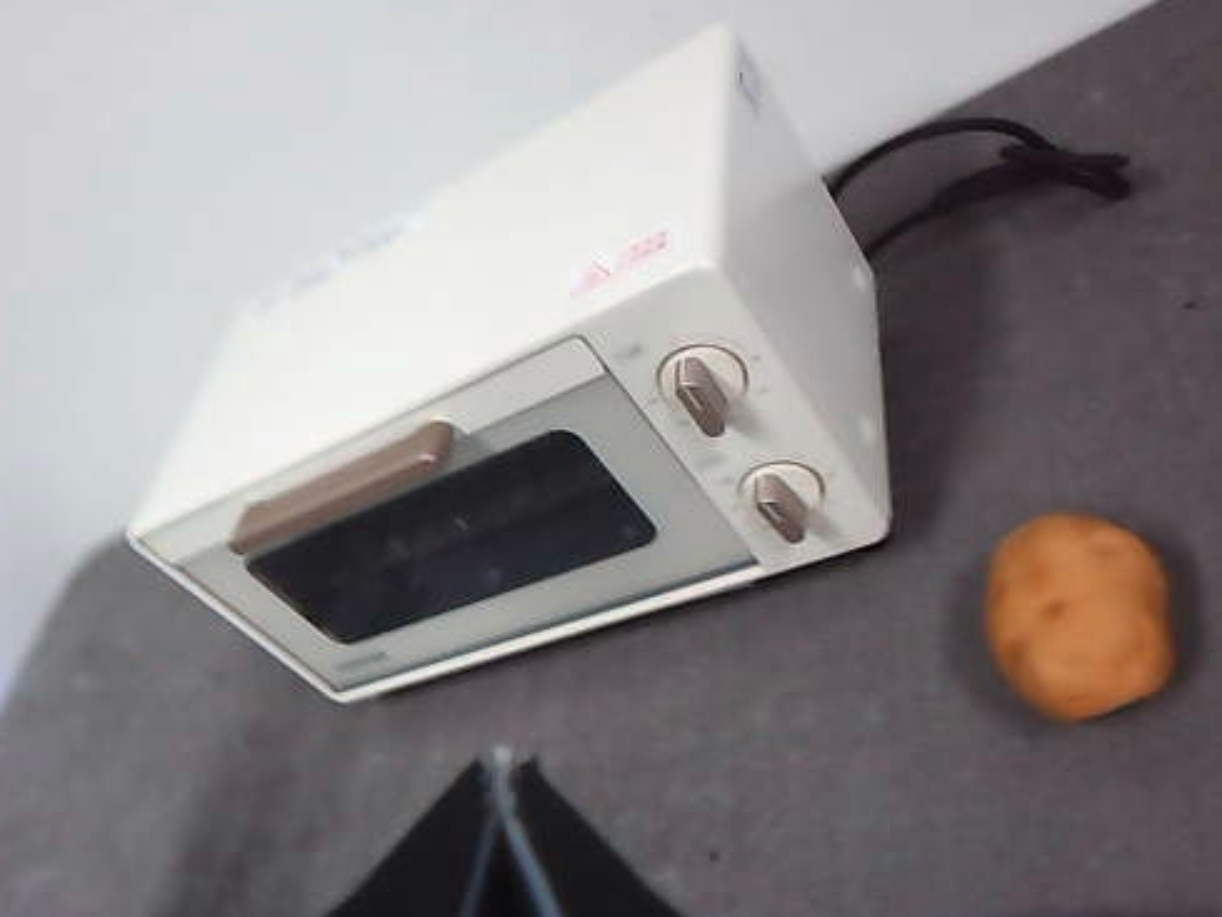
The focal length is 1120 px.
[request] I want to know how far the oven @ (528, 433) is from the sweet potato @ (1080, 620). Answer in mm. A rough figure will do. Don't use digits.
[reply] Two hundred thirty-eight millimetres
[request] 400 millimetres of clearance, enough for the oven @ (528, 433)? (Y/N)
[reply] Y
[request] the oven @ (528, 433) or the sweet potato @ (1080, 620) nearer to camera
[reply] The sweet potato
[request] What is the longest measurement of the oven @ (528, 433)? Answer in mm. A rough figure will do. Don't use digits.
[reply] Four hundred thirteen millimetres
